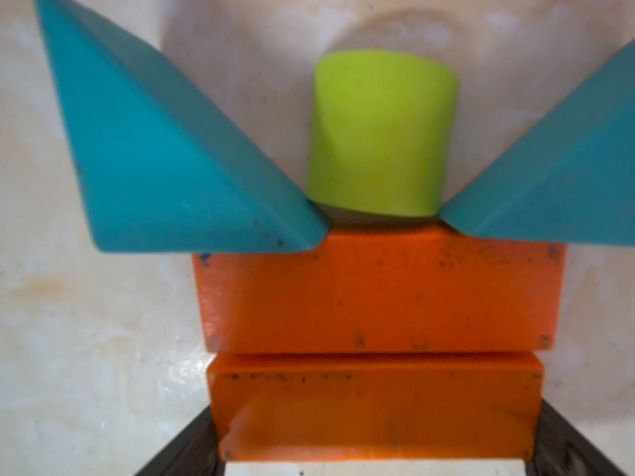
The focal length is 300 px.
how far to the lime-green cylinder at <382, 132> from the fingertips The gap is 8.0 cm.
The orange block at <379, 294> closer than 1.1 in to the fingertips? Nope
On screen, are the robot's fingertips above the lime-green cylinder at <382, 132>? Nope.
